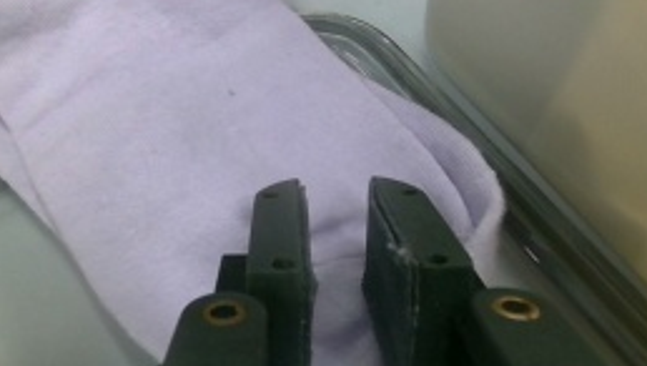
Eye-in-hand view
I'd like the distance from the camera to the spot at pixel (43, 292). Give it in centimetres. The range from the camera to the spot at pixel (43, 292) is 12.8 centimetres.
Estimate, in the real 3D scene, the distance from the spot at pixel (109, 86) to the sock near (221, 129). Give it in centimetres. The spot at pixel (109, 86) and the sock near (221, 129) are 3.4 centimetres apart.
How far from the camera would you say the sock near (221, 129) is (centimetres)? The sock near (221, 129) sits 12.2 centimetres from the camera.
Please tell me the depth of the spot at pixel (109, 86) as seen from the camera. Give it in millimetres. The spot at pixel (109, 86) appears at a camera distance of 132 millimetres.
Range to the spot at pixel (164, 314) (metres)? The spot at pixel (164, 314) has a depth from the camera of 0.095 metres.
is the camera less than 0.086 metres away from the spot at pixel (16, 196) No.
